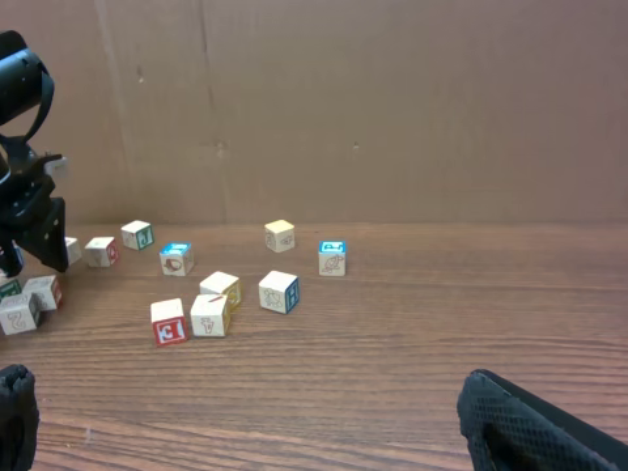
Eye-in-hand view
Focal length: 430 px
Looking at this photo, what's the depth of the pale wooden cube at pixel (280, 283)?
(a) 82 centimetres
(b) 293 centimetres
(c) 43 centimetres
(d) 155 centimetres
Answer: c
I need to line up with the pale wooden cube at pixel (280, 283). How far sideways?
(a) 2 centimetres right
(b) 2 centimetres left
Answer: a
Looking at the image, how far left or right of the fingertips is the white cube at pixel (211, 308)?
(a) 5 centimetres right
(b) 5 centimetres left
Answer: b
Is the gripper going to be short of the white cube at pixel (211, 308) even after moving 50 centimetres in the direction it points?
(a) No
(b) Yes
Answer: a
